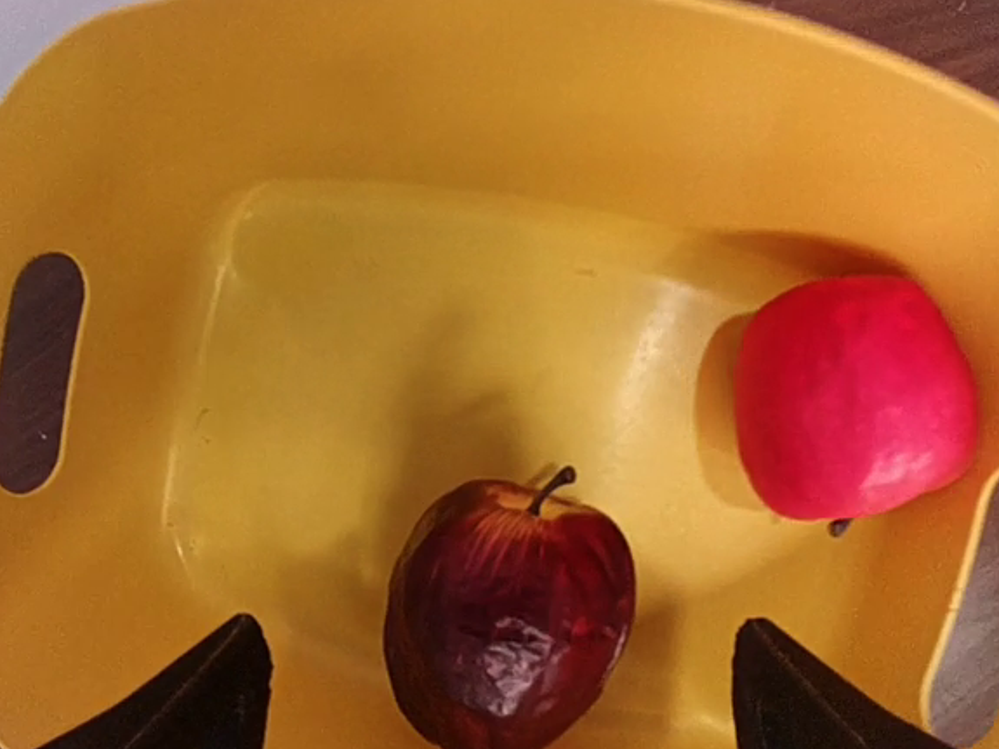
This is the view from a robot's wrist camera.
1. Side offset from my fingertips to the yellow basket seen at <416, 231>? (in cm) Digits only. Positive means right.
-3.1
2. Determine the axial distance between the fingertips and the round fruit seen at <855, 397>. (in cm) Digits only.
4.4
3. Measure how far the yellow basket sits above or below the gripper's centerline in the wrist view. (in cm) Digits only. Use signs: + is down.
-4.2
4. Figure out whether the round fruit seen at <855, 397> lies left or right of the hand.
right
5. how far in front of the tool tip is the yellow basket, along the approach
(in cm) Digits only.
14.4
